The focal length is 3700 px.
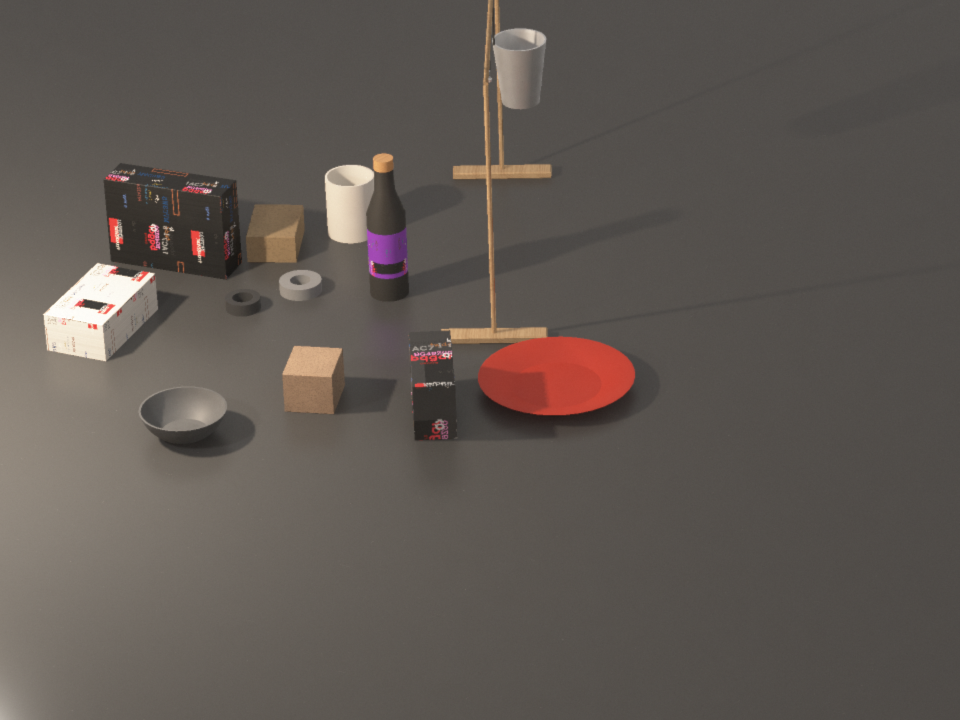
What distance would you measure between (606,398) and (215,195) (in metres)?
0.735

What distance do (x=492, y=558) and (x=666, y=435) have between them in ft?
1.316

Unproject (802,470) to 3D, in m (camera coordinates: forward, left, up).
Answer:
(5.208, -0.454, -0.155)

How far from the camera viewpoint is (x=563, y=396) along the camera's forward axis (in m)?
5.400

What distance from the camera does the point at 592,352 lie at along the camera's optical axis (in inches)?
216.20

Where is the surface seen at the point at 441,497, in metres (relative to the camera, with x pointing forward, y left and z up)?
(5.176, 0.054, -0.192)

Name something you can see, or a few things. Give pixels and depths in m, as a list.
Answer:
- plate (556, 375): 5.454 m

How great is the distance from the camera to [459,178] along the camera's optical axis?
19.767 feet

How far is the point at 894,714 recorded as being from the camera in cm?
468.8

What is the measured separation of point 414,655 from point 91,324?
37.32 inches

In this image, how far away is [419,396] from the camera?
17.308ft

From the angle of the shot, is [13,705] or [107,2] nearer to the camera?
[13,705]

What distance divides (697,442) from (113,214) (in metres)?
1.065

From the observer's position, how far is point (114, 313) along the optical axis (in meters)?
5.540

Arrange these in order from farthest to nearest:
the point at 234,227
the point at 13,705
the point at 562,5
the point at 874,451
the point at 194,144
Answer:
the point at 562,5 > the point at 194,144 > the point at 234,227 > the point at 874,451 > the point at 13,705

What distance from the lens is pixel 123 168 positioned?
5.775 m

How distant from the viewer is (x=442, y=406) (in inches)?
208.10

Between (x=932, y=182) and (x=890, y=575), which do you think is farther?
(x=932, y=182)
